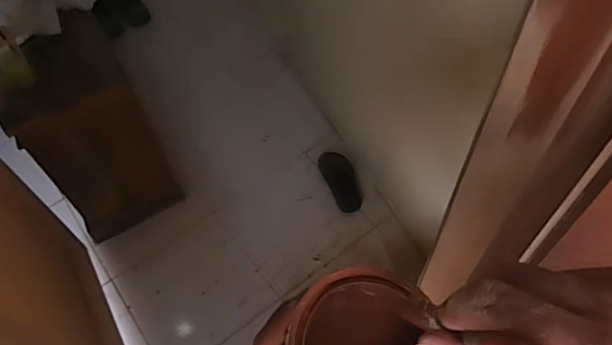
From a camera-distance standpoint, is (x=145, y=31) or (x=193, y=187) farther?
(x=145, y=31)

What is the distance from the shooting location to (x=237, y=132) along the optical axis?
190.1cm

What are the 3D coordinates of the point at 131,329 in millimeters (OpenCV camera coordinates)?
(-527, 473, 1517)

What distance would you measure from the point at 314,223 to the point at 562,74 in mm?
1335

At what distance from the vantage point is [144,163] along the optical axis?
156.0 centimetres

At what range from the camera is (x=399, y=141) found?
63.50 inches

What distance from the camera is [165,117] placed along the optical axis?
1933 millimetres

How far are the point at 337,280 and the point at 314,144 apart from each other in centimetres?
149.5

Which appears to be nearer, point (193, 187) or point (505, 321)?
point (505, 321)

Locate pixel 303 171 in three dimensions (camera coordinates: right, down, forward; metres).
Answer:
(-0.008, -0.005, 1.789)

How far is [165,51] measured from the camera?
213.6cm

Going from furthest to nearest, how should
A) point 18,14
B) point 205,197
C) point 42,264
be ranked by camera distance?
point 205,197, point 18,14, point 42,264

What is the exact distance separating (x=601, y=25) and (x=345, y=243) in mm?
1341

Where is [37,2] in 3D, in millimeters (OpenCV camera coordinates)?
(-709, -449, 1328)

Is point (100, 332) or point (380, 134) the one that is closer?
point (100, 332)

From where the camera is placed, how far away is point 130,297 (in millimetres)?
1567

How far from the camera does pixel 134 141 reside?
1483mm

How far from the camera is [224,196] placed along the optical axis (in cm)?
178.3

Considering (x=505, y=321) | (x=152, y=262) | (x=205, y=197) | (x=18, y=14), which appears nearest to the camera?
(x=505, y=321)

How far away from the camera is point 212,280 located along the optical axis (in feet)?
5.296

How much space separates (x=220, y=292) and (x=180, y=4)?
5.001 ft

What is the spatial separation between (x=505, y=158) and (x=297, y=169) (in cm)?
134.3

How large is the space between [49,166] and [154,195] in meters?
0.370
